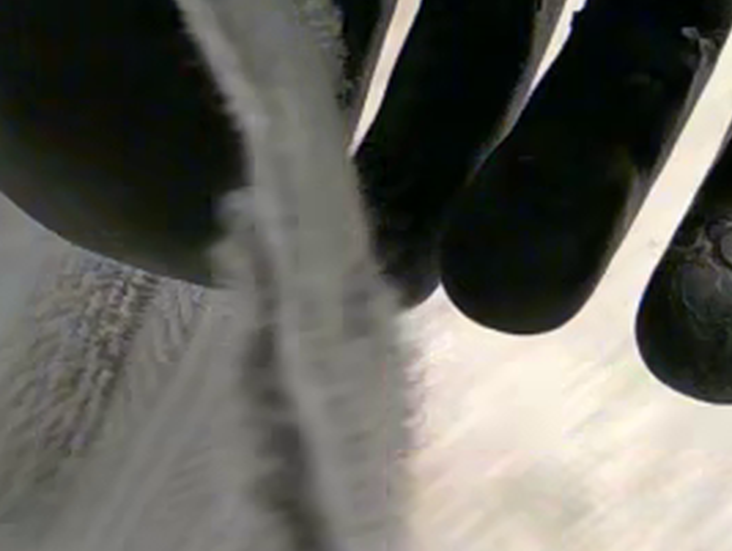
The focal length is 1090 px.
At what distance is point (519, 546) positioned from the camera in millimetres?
527

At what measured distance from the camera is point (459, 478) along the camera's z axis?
53.8 cm

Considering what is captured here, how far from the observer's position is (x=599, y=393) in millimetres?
552

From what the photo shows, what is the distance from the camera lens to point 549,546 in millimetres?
527

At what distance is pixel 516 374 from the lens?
556mm

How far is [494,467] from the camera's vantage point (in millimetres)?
540

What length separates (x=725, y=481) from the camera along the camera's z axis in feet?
1.763

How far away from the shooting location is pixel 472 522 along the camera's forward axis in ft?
1.742

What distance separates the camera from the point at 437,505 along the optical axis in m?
0.534
